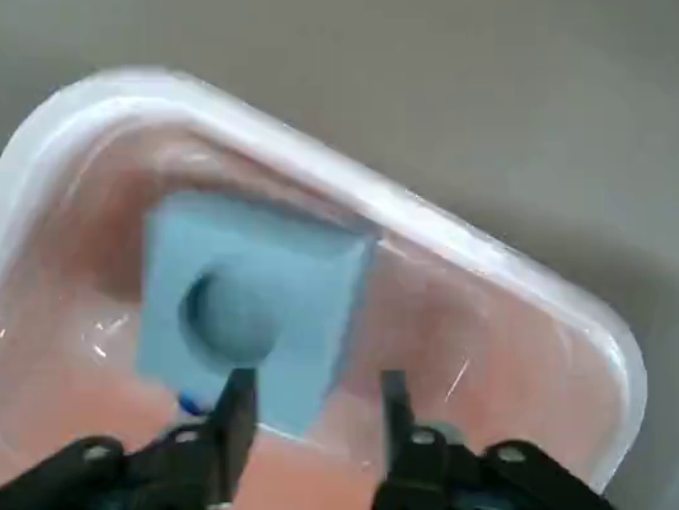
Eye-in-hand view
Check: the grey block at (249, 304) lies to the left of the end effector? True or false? True
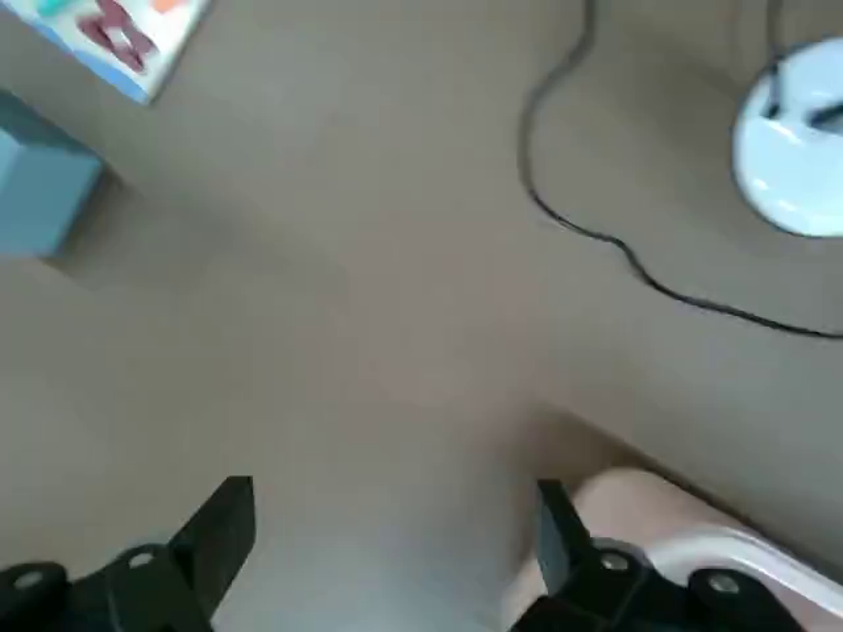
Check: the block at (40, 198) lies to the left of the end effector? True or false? True
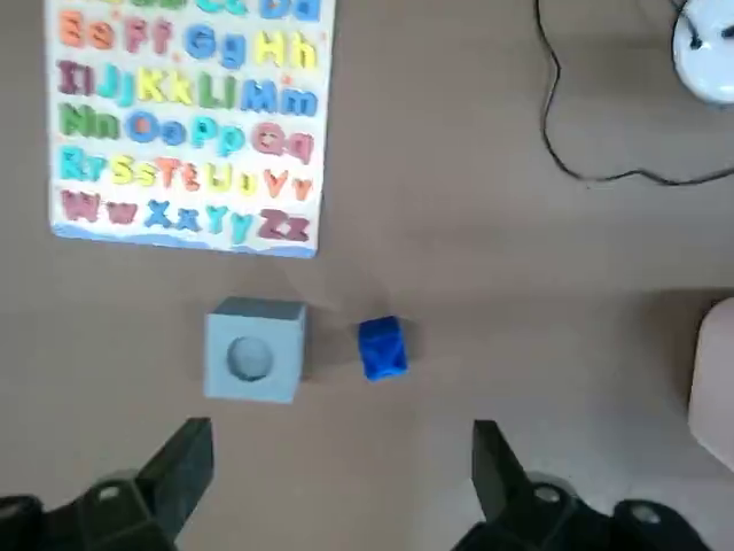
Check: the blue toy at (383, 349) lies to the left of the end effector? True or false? False
